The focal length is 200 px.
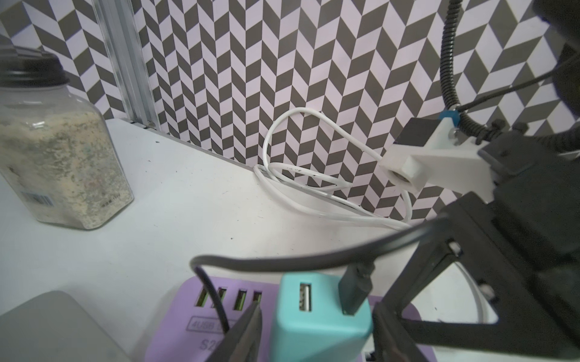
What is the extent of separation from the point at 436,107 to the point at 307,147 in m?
0.184

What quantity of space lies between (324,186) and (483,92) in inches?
8.86

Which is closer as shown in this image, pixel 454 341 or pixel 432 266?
pixel 454 341

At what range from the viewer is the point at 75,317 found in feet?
0.399

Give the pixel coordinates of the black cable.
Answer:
(282,260)

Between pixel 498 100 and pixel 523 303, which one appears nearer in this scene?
pixel 523 303

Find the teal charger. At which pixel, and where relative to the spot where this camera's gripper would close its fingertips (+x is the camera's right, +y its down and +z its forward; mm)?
(320, 319), offset (6, -3, -16)

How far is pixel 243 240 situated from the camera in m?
0.202

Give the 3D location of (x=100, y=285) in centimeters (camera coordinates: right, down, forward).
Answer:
(-14.6, 6.4, 14.5)

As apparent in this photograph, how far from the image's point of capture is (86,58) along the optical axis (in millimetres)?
298

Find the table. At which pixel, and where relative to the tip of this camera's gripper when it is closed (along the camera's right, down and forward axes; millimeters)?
(157, 219), offset (-145, -23, 106)

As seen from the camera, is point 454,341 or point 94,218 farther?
point 94,218

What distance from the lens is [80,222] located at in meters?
0.170

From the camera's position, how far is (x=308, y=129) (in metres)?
0.327

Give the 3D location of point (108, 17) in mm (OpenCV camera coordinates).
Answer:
(-287, -240, 299)

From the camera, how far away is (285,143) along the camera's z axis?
35.3cm

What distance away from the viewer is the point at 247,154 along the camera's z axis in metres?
0.391

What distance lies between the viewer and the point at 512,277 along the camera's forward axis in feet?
0.269

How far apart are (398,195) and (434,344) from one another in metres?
0.241
